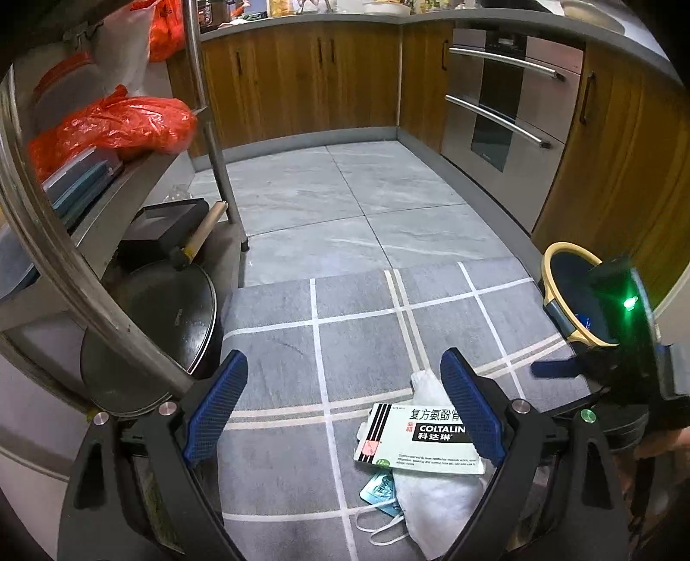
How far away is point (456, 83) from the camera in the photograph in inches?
28.97

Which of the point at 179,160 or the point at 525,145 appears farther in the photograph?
the point at 179,160

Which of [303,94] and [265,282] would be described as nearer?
[265,282]

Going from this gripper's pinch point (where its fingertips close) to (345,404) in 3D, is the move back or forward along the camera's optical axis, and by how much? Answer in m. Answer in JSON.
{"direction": "forward", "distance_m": 0.148}

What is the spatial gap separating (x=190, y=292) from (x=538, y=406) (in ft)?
1.812

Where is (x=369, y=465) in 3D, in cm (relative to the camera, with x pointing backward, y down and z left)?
(-23.0, 19.2, -2.9)

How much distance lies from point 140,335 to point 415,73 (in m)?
1.446

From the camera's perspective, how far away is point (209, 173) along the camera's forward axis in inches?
49.42

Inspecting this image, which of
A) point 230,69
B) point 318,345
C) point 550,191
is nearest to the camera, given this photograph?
point 318,345

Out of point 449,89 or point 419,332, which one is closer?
point 419,332

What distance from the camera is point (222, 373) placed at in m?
0.090

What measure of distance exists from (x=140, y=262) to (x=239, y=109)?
1047 mm

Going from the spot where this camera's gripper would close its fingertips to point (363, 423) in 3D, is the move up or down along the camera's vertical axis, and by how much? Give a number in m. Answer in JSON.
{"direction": "down", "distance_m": 0.115}

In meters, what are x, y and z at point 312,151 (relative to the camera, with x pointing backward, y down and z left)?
(-1.330, -0.727, 0.163)

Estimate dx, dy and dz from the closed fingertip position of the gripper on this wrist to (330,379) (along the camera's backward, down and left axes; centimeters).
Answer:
(-16.9, 8.0, 1.3)

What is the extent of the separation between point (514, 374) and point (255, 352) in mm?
347

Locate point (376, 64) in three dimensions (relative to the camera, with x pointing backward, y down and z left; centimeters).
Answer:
(-104.2, -115.3, -18.4)

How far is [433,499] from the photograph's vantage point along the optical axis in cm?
16.8

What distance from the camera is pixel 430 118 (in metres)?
1.010

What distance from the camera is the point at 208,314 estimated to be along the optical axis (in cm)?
37.0

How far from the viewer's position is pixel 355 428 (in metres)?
0.260

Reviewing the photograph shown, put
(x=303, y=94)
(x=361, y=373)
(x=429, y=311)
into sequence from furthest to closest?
(x=303, y=94)
(x=429, y=311)
(x=361, y=373)

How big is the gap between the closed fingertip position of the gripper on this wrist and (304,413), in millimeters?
185

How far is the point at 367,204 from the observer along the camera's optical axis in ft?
3.113

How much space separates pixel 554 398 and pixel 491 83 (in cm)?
89.6

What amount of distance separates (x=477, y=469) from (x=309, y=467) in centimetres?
16.7

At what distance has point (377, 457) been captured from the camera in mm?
209
